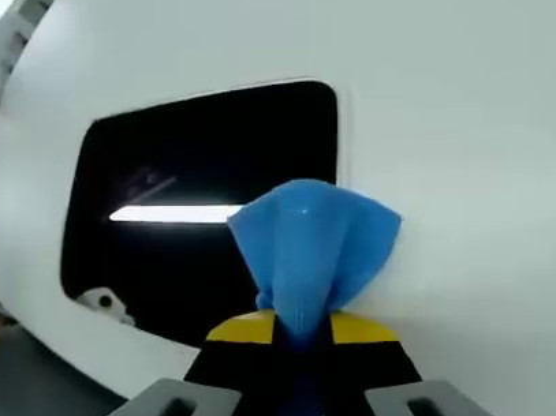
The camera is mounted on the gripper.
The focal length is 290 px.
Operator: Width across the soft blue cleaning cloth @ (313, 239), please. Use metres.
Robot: 0.055 metres
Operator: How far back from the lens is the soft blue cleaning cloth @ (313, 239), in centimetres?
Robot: 10.1 centimetres
